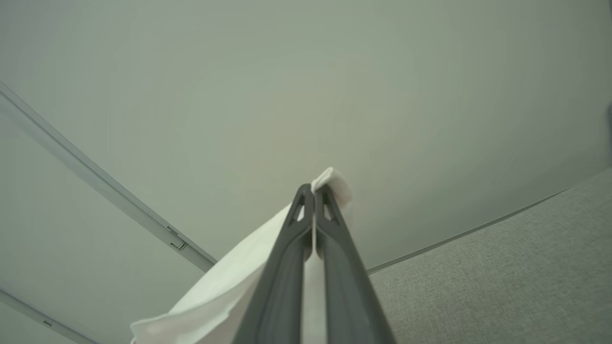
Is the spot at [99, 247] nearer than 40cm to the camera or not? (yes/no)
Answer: no
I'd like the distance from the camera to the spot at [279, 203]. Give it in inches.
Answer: about 19.0in
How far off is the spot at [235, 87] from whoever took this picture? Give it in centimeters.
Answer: about 37.7cm
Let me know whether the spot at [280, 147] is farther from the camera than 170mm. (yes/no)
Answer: yes
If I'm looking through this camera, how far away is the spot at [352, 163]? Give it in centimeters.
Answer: about 41.9cm
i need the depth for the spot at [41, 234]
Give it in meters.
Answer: about 0.567m
